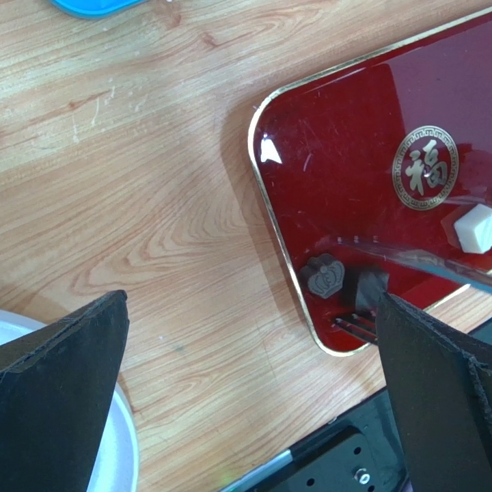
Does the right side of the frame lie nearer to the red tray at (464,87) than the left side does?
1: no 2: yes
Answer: 2
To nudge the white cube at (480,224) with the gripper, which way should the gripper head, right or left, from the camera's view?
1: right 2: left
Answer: 1
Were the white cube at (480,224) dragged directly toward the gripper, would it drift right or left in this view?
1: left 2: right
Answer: 1
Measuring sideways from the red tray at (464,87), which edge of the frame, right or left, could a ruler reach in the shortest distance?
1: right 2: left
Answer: 1
